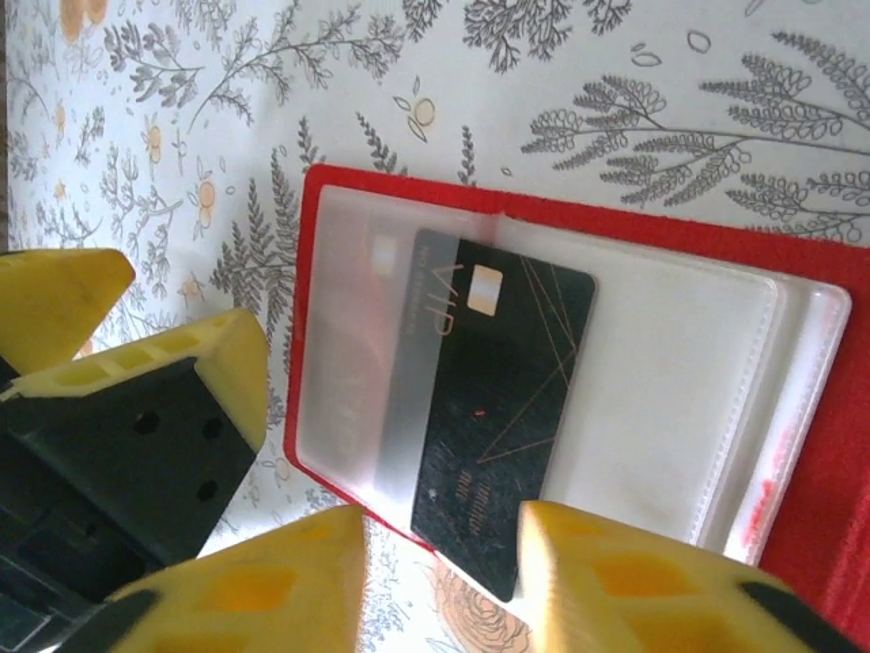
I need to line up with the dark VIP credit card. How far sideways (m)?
0.014 m right
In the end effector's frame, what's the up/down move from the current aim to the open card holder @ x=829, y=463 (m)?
0.010 m up
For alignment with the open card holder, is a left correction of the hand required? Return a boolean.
false
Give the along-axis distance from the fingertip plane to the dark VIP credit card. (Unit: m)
0.041 m
